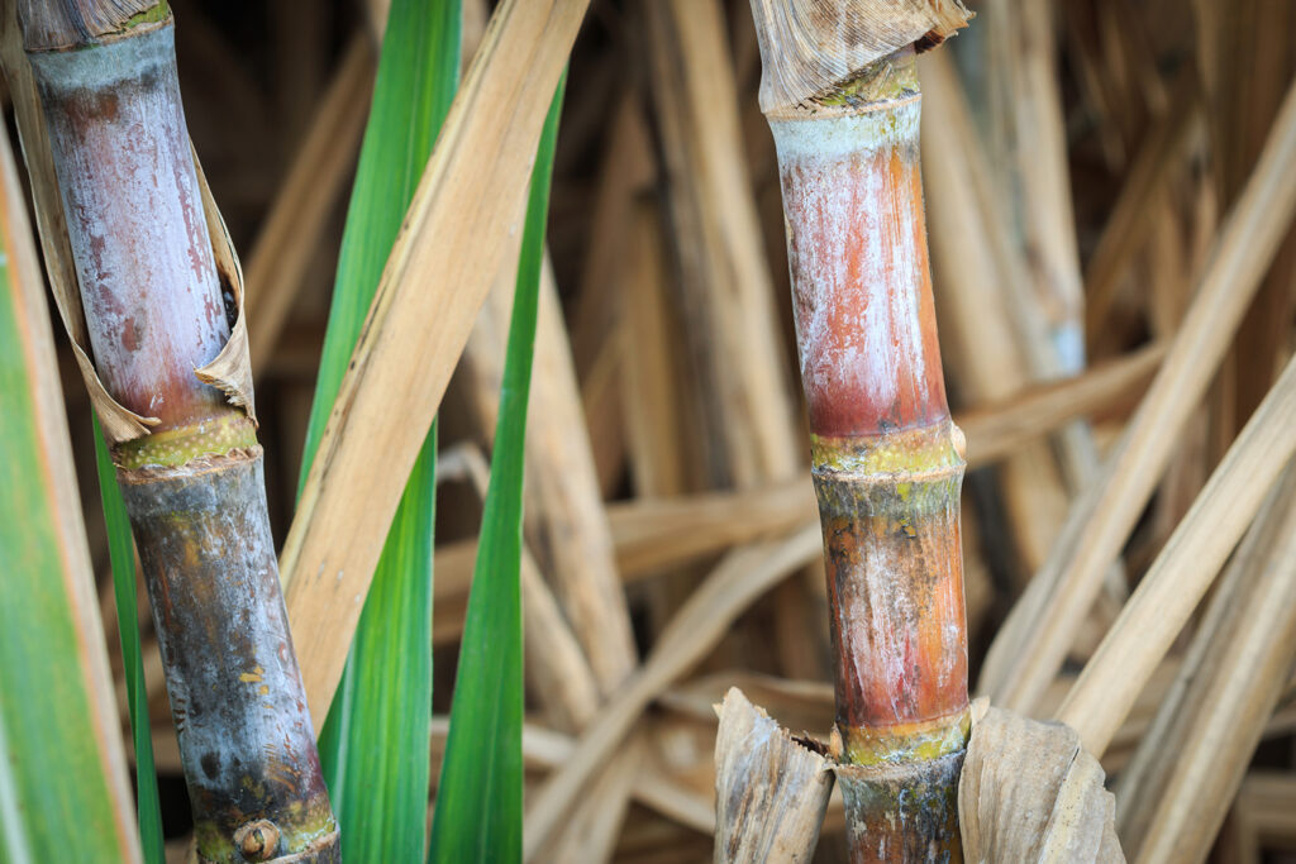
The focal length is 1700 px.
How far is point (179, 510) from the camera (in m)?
0.42
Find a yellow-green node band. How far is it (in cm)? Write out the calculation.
Position in the image: (186, 442)
Edge pixels: (113, 461), (256, 428)
Span in the image = √((256 - 113)² + (461 - 428)²) = 147 px
Real span ≈ 3.6 cm
Depth = focal length × real span / span in the image = 1700 × 3.6 / 147 = 41.6 cm
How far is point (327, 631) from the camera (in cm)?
47.3
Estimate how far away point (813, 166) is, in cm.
42.5
